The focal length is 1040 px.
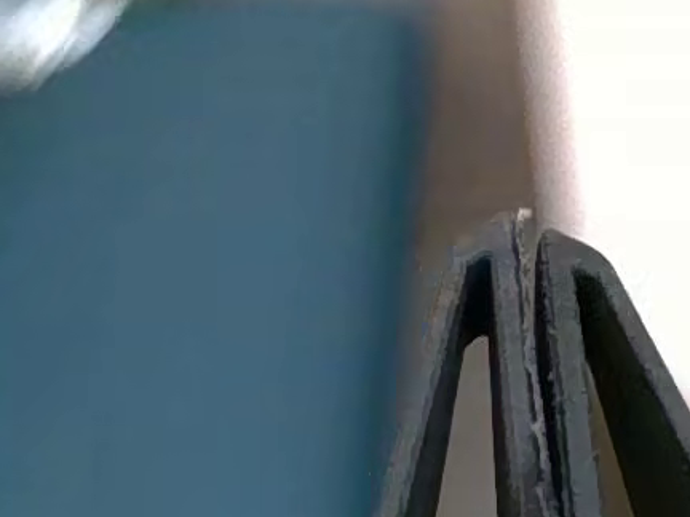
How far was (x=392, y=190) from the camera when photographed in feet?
3.615

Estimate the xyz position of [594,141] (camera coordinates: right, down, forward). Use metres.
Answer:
(0.152, -0.070, 0.622)

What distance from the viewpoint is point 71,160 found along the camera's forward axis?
1.102 m

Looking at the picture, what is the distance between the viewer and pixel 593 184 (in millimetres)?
583

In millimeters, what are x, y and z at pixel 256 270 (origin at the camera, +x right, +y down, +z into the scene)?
(-77, 12, 960)

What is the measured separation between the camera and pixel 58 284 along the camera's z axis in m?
0.937

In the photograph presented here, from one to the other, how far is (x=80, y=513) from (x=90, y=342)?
181 millimetres

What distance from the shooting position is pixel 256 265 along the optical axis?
38.13 inches

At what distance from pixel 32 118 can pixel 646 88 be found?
72.2cm

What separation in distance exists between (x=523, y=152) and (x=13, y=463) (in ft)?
3.897

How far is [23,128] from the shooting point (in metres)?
1.153

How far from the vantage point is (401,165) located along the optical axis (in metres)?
1.166

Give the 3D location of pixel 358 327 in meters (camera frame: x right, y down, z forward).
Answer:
(0.015, 0.061, 0.906)

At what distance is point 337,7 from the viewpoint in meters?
1.434

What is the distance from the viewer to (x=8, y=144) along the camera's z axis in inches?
44.39
